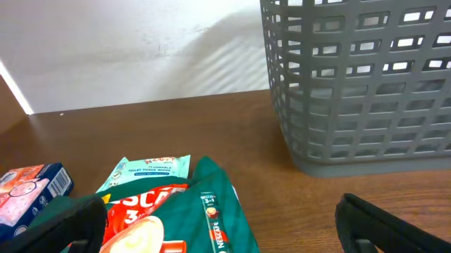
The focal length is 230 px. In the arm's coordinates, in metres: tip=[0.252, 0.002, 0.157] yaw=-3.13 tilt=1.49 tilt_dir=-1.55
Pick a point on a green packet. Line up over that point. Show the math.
Green packet: at (130, 171)
Going straight down, the gripper lands: below the image
Error right in the image ≈ -0.149 m
Error up in the image ≈ 0.182 m
Image right, in the arm's axes = (cos(yaw), sin(yaw)) = (cos(-3.13), sin(-3.13)) = (-1.000, -0.012)
Image up, in the arm's axes = (-sin(yaw), cos(yaw)) = (0.012, -1.000)
Move = error right × image right + error up × image up = -0.149 × (-1.000, -0.012) + 0.182 × (0.012, -1.000) = (0.151, -0.180) m
Goal = tip + move = (0.252, 0.002) + (0.151, -0.180) = (0.403, -0.178) m
Length of the move = √(0.151² + (-0.180)²) = 0.235 m
Already lined up (within 0.02 m)? 0.235 ≥ 0.02, so no
